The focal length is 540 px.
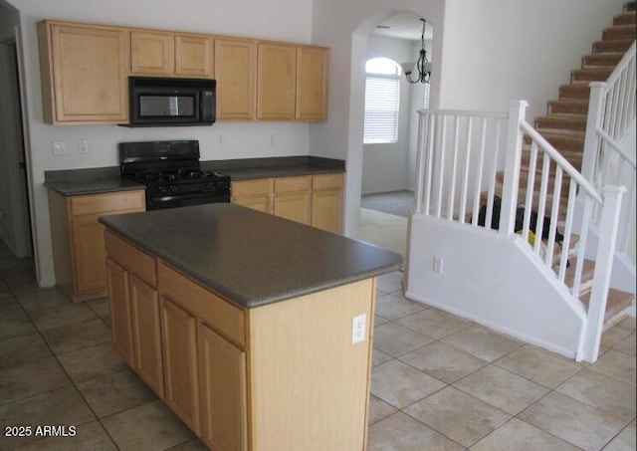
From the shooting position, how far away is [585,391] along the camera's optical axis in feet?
10.1

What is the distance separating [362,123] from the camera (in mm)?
5758

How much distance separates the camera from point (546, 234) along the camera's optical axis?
423 cm

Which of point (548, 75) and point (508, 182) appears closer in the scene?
point (508, 182)

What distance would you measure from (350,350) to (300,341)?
0.29m

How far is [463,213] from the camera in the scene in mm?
4023

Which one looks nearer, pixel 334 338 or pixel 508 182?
pixel 334 338

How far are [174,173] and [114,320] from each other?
199cm

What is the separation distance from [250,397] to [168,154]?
3.51m

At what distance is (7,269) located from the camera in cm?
500

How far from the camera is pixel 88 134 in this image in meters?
4.59

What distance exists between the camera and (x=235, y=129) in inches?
218

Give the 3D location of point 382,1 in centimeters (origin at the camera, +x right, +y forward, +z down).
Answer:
(61, 508, -212)

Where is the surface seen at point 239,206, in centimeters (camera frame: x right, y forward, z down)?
(-50, 341, -12)

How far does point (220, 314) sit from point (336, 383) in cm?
57

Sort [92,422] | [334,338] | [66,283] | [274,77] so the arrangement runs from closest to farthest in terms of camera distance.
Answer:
[334,338]
[92,422]
[66,283]
[274,77]

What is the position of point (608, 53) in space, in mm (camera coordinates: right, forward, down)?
(3275, 6070, -1944)

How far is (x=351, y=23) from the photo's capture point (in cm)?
544

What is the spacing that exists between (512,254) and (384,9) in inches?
107

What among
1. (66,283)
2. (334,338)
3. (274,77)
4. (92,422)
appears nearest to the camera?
(334,338)

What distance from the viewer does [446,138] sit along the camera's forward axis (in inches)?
176

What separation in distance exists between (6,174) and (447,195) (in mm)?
4365

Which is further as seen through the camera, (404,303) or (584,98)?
(584,98)
